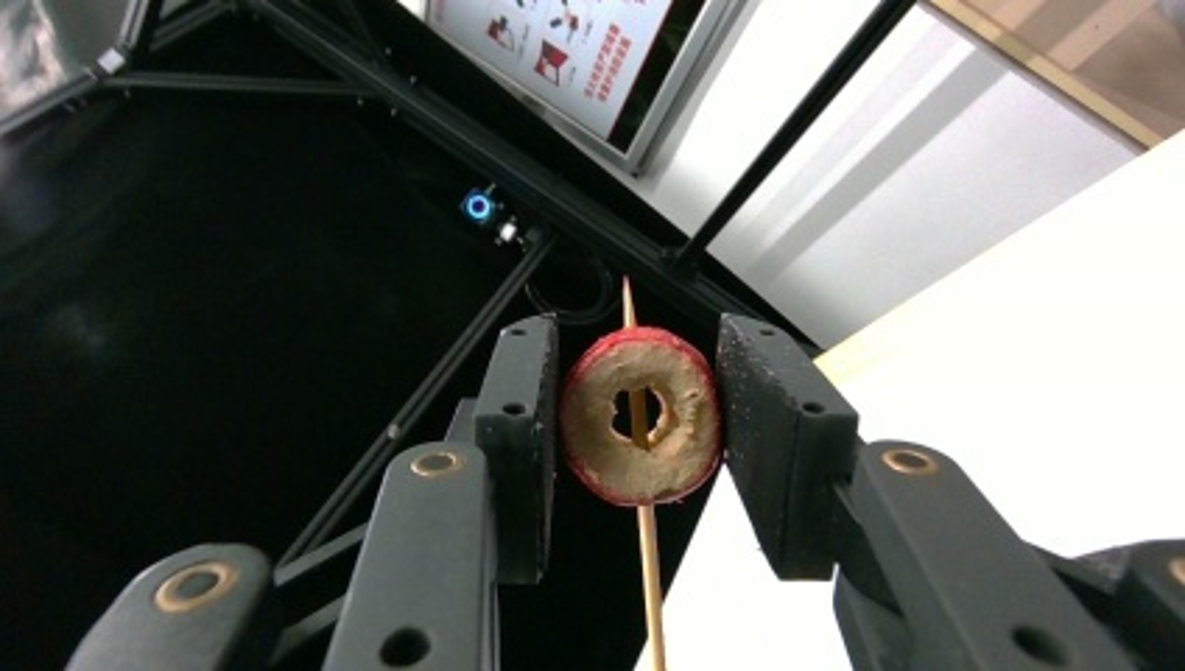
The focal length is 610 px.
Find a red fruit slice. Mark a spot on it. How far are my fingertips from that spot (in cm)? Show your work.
Where the fingertips would meet: pixel (639, 370), depth: about 11.2 cm
Red fruit slice: pixel (638, 359), depth: about 10.8 cm
Forward = object depth - fingertip depth = 10.8 - 11.2 = -0.4 cm
Right of the fingertips: about 0.0 cm
Down from the fingertips: about -0.2 cm
Total distance = sqrt(forward^2 + right^2 + down^2) = sqrt((-0.4)^2 + 0.0^2 + (-0.2)^2) = 0.4 cm
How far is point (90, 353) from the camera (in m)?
1.195
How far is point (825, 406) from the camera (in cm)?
7.6
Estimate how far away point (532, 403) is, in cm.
7.8
